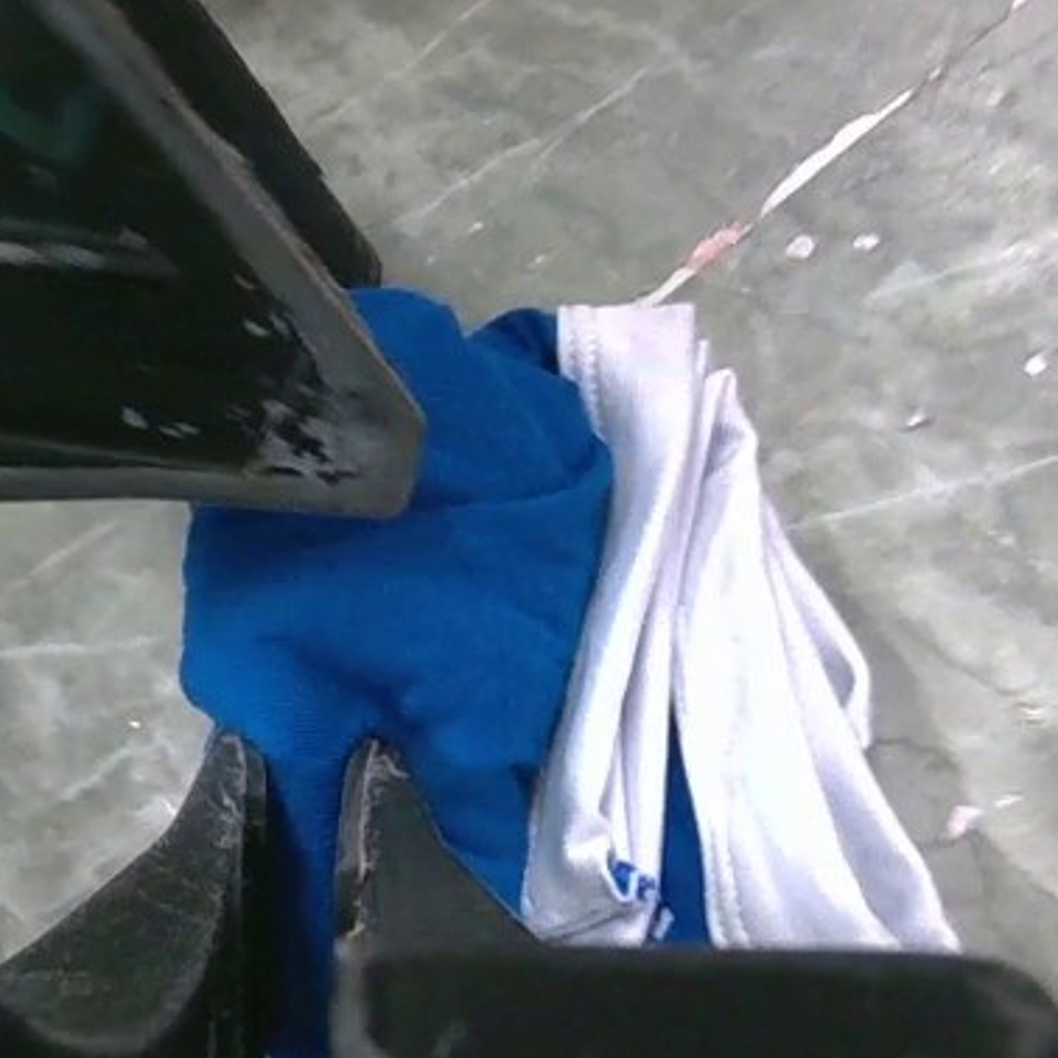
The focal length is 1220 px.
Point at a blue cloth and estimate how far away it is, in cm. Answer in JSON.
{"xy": [390, 631], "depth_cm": 14.0}
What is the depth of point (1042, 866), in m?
0.142
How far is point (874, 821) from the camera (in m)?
0.134
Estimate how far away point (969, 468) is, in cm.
15.5
